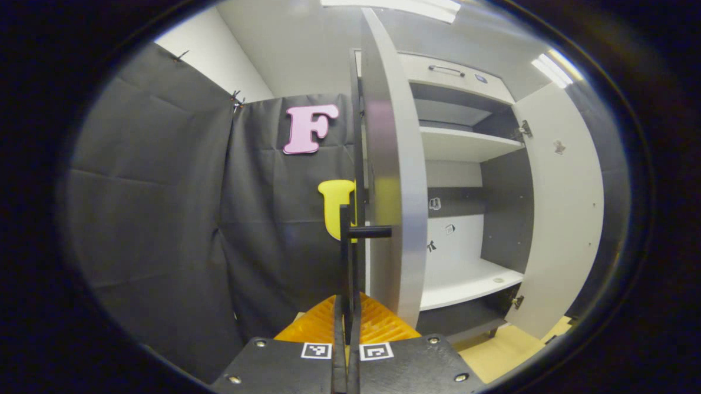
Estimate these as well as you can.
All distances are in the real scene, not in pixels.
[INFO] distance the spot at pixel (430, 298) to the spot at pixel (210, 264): 92.5 cm
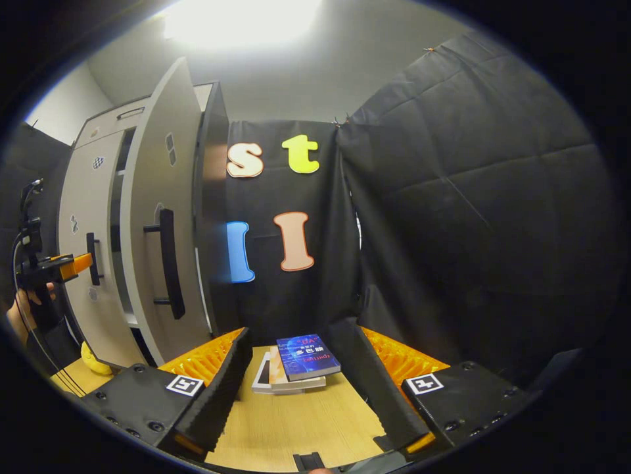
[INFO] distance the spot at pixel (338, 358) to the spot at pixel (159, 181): 120.6 cm
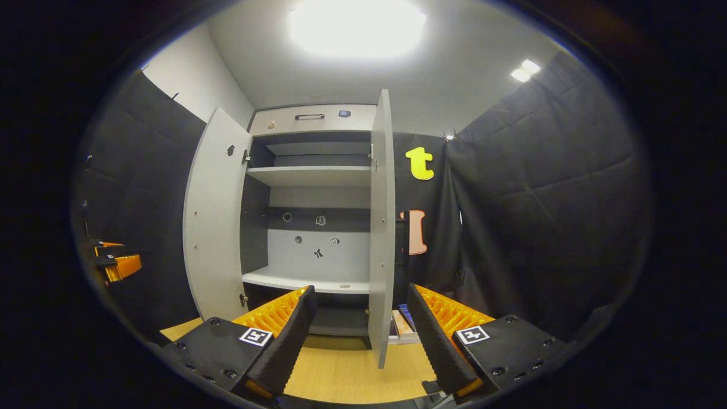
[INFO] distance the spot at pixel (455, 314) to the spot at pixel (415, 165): 127.7 cm
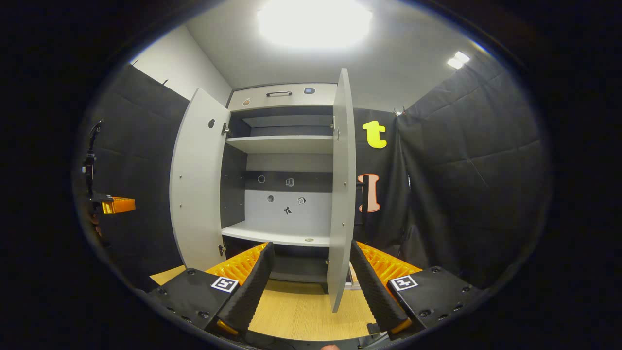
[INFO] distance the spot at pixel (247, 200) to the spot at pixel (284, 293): 58.5 cm
